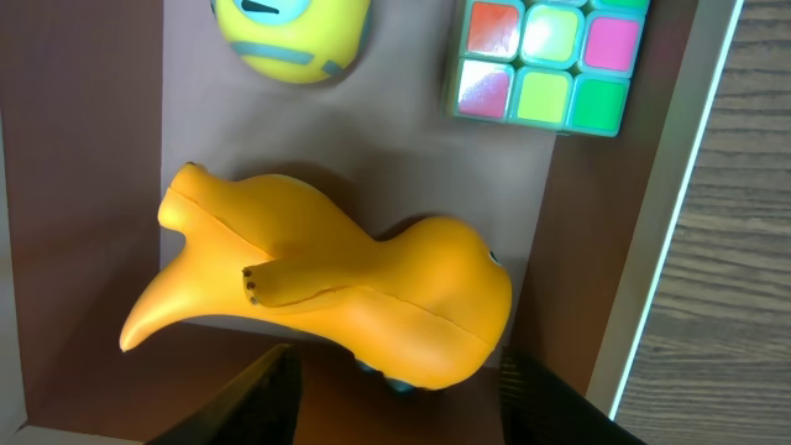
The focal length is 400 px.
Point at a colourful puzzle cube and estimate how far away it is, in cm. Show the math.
Location: (613, 29)
Edge pixels: (583, 38), (637, 49)
Span in the image = √((637 − 583)² + (49 − 38)²) = 55 px
Physical span ≈ 1.7 cm
Distance = focal length × physical span ÷ span in the image = 400 × 1.7 ÷ 55 = 12.4 cm
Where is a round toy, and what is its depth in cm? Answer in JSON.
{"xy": [298, 37], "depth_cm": 13.6}
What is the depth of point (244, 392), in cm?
6.9
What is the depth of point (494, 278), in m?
0.154
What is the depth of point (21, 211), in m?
0.129
